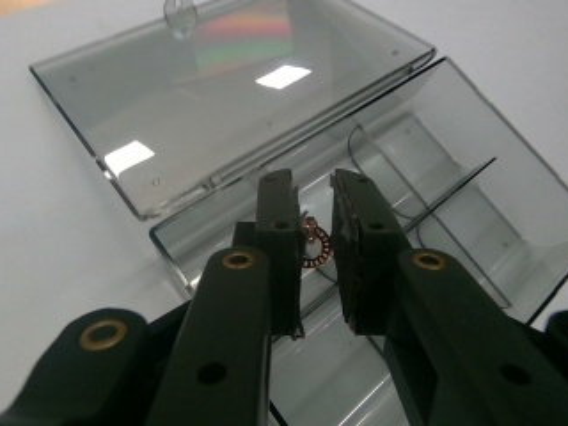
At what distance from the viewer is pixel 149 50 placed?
0.723 ft

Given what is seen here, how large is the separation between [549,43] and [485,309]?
34.7 cm

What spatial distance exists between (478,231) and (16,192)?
0.246 m

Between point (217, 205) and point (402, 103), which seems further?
point (402, 103)

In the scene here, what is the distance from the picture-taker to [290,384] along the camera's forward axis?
0.574ft

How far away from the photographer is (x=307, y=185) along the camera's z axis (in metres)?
0.211

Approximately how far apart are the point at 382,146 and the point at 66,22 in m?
0.199

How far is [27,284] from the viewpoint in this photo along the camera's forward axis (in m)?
0.168

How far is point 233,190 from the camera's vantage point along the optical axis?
0.170 m

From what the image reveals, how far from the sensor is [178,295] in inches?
7.09

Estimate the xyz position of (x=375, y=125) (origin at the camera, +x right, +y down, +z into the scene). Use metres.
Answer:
(0.054, -0.052, 0.227)

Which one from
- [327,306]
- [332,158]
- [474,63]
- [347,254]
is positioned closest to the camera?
[347,254]

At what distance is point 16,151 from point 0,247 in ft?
0.161

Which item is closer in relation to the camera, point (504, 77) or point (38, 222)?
point (38, 222)

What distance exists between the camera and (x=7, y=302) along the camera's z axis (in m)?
0.164

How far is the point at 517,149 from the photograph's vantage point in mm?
203

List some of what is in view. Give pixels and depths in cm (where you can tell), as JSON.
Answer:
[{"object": "box", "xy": [533, 205], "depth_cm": 21.2}, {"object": "lid", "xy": [222, 98], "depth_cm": 21.1}, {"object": "small copper-coloured ring", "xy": [316, 245]}]

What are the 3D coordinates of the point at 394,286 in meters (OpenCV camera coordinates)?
(0.022, 0.015, 0.077)
